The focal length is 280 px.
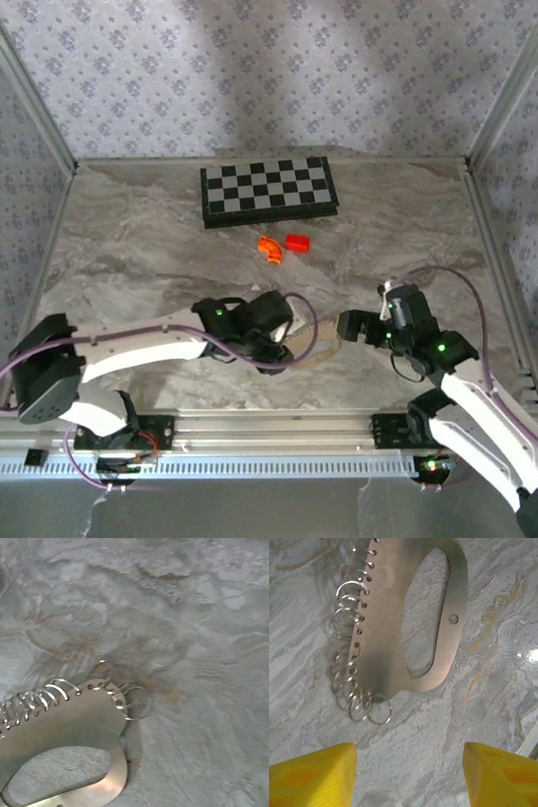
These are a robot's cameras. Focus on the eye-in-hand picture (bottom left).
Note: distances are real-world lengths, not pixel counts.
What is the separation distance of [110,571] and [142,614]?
0.045 m

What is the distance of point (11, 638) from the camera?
0.779ft

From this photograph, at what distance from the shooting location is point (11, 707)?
8.93 inches

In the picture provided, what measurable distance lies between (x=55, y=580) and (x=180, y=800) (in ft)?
0.610

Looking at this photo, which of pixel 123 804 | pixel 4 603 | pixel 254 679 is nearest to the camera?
pixel 254 679

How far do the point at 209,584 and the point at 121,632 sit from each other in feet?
0.215

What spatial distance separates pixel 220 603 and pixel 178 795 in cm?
11.8

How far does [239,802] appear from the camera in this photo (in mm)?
154

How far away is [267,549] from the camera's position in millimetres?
165

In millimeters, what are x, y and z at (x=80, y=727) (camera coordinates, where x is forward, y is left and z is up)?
(197, 38, -38)

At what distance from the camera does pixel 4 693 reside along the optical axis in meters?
0.232

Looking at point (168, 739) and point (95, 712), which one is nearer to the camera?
point (168, 739)

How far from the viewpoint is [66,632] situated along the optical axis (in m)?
0.215

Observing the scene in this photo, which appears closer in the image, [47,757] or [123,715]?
[123,715]

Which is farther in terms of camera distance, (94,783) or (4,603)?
(4,603)

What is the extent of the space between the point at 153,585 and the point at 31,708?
0.429 ft

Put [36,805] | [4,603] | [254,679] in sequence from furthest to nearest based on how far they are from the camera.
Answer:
1. [4,603]
2. [36,805]
3. [254,679]

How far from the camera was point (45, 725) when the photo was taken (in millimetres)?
210

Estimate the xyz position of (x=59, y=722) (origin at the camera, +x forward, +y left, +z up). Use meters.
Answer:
(0.205, 0.055, -0.037)

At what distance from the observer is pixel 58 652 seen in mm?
216

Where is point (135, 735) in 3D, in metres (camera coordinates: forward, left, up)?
(0.183, 0.000, -0.041)

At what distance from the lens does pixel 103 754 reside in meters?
0.189

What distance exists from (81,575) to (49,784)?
158 millimetres
